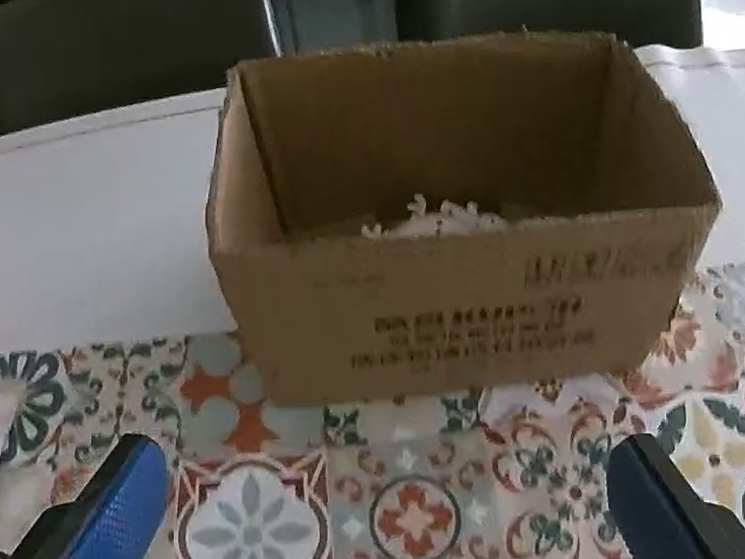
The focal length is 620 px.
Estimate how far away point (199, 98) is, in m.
0.59
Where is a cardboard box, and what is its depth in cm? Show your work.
Position in the image: (559, 133)
Endpoints: (443, 43), (482, 385)
Size in pixels = √((482 − 443)² + (385 − 43)²) = 344 px
True size ≈ 20.1 cm
Distance = focal length × true size / size in pixels = 620 × 20.1 / 344 = 36.2 cm
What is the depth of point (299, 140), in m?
0.39
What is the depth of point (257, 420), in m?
0.37
